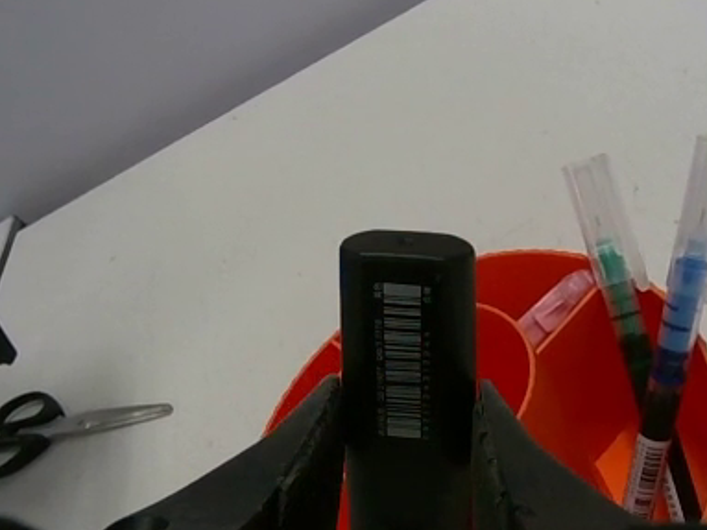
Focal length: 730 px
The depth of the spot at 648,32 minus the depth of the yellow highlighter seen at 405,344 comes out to 35.2cm.
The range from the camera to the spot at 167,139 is 78.3cm.
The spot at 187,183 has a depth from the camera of 65.9cm.
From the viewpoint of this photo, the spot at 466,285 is 12.6cm away.
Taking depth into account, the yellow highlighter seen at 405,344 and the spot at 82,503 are 35.9cm apart.
